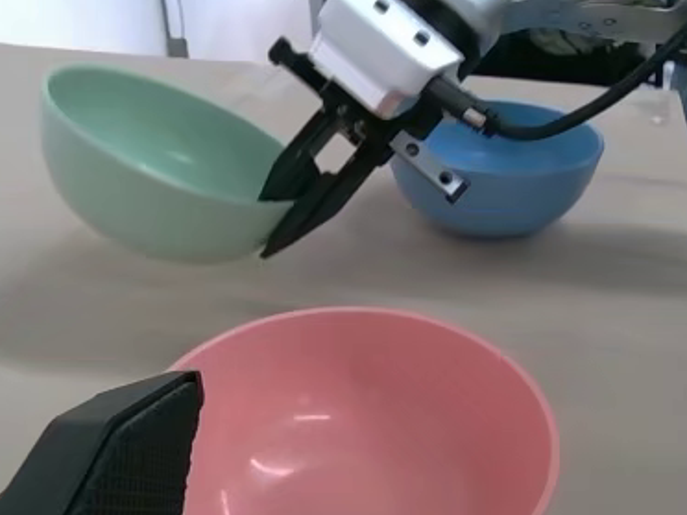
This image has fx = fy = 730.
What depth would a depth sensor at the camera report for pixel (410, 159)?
Looks like 35.7 cm.
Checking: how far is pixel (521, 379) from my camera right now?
The camera is 24.1 cm from pixel (521, 379).
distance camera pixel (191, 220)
The depth is 33.4 cm.
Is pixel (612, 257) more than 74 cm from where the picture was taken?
no
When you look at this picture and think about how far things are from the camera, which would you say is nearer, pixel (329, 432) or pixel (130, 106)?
That would be pixel (329, 432).
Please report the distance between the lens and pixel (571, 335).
Maybe 34.9 cm.
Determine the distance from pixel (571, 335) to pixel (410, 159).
About 11.6 cm.
